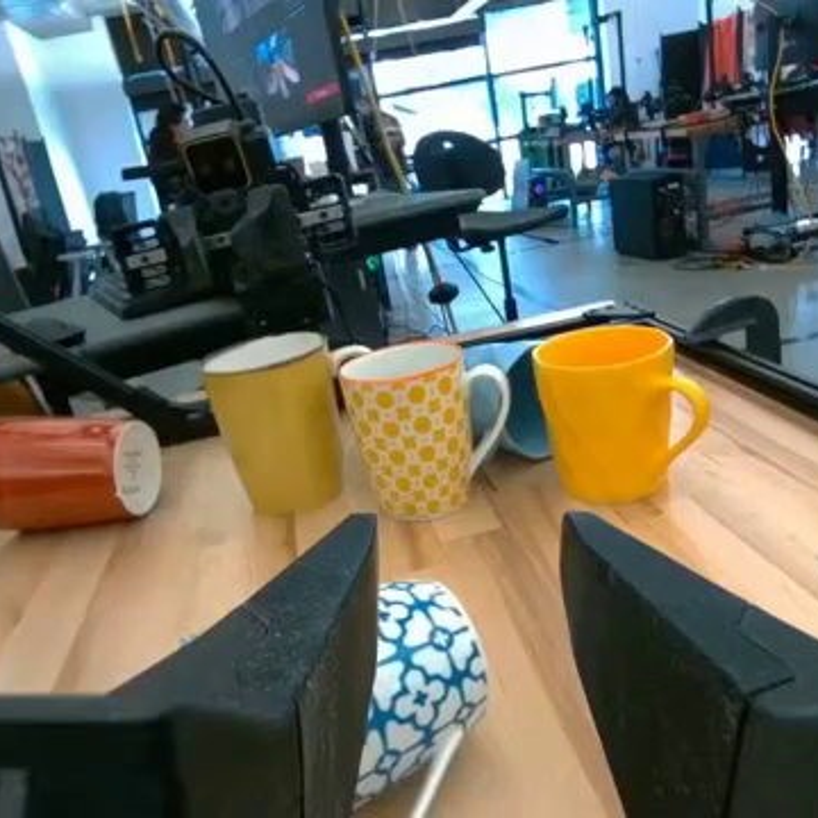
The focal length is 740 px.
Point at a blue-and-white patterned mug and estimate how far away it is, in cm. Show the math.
Location: (430, 673)
Opposite edges: (419, 766), (440, 583)
Size in pixels = √((440 - 419)² + (766 - 583)²) = 184 px
Real size ≈ 7.0 cm
Distance from the camera = focal length × real size / size in pixels = 740 × 7.0 / 184 = 28.2 cm
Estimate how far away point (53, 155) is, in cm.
490.0
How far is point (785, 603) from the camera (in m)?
0.361
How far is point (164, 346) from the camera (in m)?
1.010
